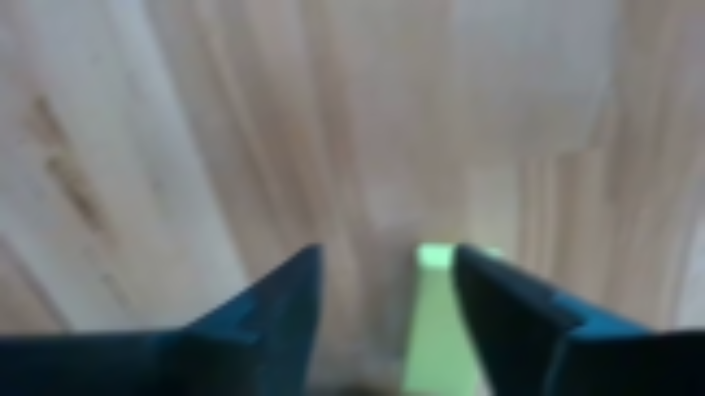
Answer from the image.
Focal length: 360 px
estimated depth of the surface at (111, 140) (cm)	12.2
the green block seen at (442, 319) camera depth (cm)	13.2
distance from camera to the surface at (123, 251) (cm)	14.0
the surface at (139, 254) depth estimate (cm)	14.1
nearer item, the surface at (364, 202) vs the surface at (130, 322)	surface at (364, 202)
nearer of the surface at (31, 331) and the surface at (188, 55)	surface at (188, 55)
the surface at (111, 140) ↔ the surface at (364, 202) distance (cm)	8.9
